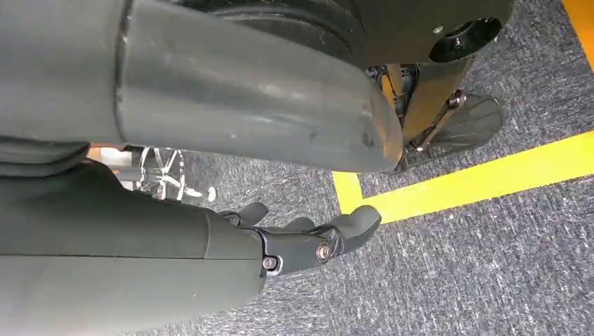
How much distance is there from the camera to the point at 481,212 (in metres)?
0.562

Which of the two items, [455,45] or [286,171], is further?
[286,171]

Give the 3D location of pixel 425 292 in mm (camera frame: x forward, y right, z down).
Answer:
(612, 260, 248)

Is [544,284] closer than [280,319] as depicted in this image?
Yes

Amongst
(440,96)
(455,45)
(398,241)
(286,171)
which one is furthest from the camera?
(286,171)

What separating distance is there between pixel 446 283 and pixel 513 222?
0.552 feet

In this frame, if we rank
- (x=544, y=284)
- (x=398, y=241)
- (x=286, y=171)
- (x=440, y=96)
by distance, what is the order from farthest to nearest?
(x=286, y=171), (x=398, y=241), (x=544, y=284), (x=440, y=96)

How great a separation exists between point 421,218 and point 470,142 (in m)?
0.178

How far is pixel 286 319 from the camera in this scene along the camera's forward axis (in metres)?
0.820

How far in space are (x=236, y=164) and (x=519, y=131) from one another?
75.5 centimetres

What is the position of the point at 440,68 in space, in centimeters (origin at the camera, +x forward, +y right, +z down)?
(27.2, 12.9, -9.2)

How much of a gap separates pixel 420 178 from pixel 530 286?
0.259 metres

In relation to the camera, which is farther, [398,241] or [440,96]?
[398,241]

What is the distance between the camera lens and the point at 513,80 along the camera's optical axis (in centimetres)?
55.5

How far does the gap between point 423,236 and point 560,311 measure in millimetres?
233

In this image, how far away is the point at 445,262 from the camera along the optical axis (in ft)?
1.945

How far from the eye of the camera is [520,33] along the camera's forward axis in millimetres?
558

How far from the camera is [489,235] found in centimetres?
55.2

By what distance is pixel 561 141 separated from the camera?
50.3 centimetres

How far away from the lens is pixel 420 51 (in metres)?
0.224

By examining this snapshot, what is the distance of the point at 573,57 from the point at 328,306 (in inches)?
27.61

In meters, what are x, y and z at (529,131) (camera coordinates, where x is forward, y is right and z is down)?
(0.532, 0.412, -0.069)

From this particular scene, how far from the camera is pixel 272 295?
33.66 inches
